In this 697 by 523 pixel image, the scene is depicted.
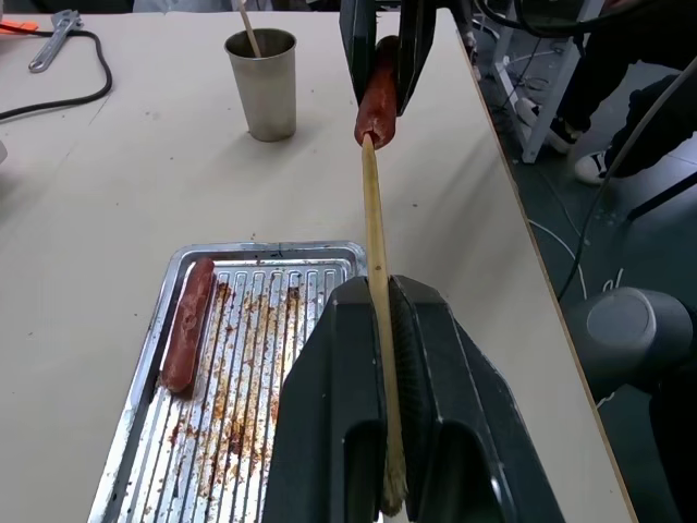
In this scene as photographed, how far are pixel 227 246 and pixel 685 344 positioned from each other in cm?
41.7

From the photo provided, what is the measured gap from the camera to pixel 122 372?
0.816 feet

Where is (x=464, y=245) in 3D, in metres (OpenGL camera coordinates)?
(0.085, 0.013, -0.308)

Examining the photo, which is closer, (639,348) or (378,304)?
(378,304)

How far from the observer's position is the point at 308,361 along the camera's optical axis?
0.07 metres

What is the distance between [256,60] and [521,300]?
288mm

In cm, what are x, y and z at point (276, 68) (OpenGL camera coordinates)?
(-6.1, 17.1, -37.5)

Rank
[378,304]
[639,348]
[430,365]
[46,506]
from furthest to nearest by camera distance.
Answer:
[639,348] > [46,506] > [378,304] > [430,365]

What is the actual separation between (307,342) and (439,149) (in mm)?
349

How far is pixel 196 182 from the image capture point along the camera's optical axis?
1.216 feet

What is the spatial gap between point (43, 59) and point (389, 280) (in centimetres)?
63.3

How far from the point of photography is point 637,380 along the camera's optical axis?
41.4cm

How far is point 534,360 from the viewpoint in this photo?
247 millimetres

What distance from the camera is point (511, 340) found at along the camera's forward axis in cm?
25.6

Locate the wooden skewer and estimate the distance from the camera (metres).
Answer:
(373, 241), 0.100 metres

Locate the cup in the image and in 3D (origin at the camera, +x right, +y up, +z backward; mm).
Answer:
(263,82), at (-73, 161, -381)

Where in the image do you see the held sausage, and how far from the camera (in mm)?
(376, 92), 149 mm

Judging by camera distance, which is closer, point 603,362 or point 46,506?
point 46,506

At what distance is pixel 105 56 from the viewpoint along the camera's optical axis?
0.54m

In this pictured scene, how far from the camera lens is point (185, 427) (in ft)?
0.75
